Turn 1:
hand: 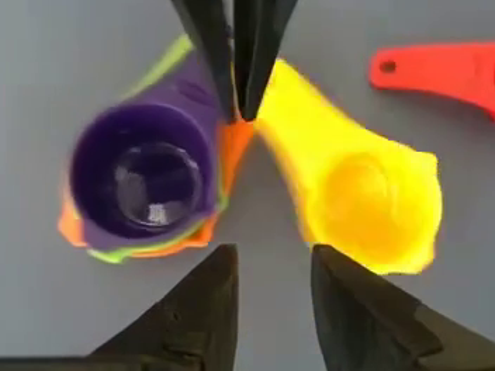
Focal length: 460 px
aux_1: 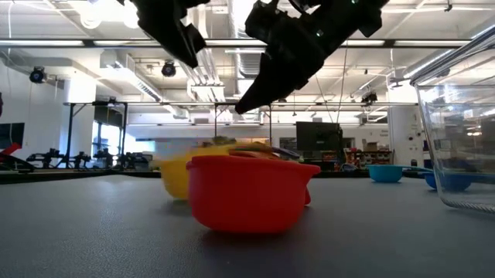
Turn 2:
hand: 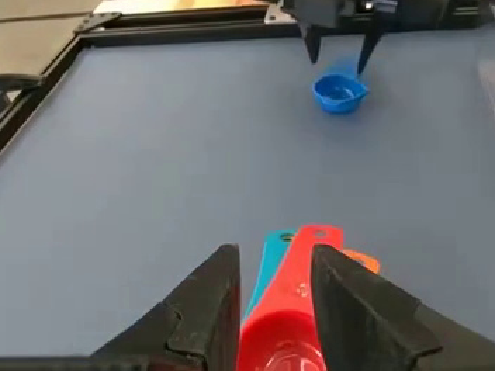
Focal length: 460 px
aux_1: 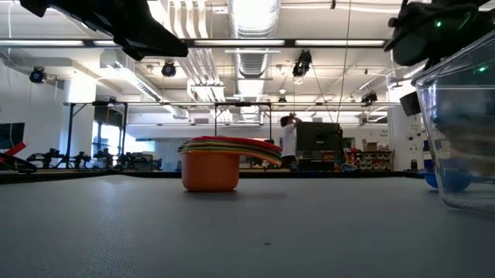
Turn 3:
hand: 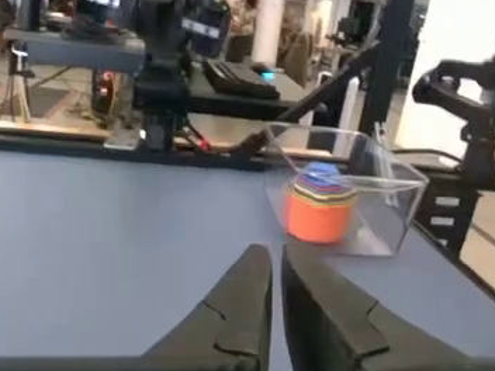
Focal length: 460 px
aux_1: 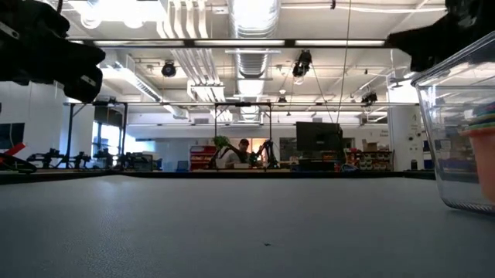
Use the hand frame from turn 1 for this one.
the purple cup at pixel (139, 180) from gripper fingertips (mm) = 159
